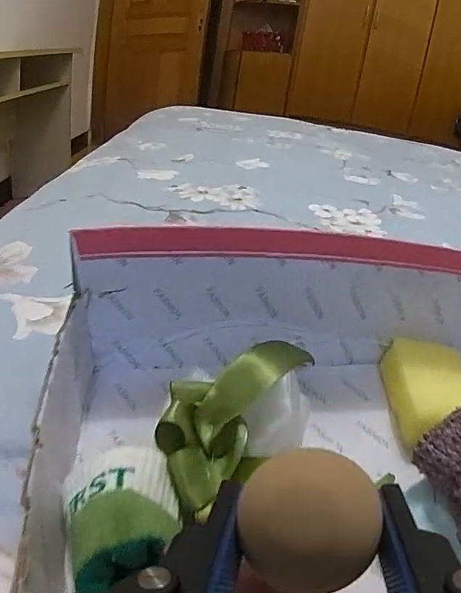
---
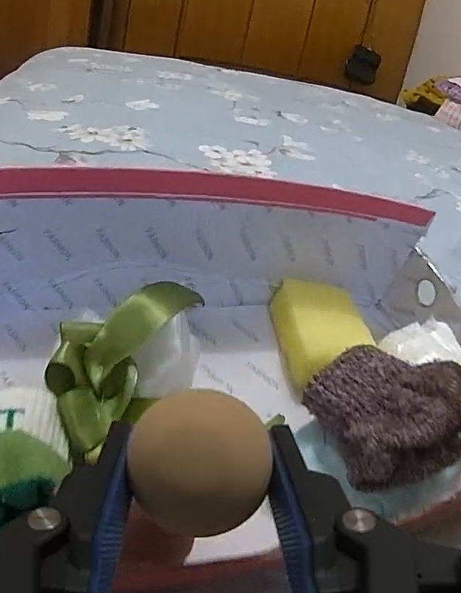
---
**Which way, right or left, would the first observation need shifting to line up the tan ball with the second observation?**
left

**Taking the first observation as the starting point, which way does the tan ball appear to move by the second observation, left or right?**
left

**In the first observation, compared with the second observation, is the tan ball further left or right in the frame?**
right

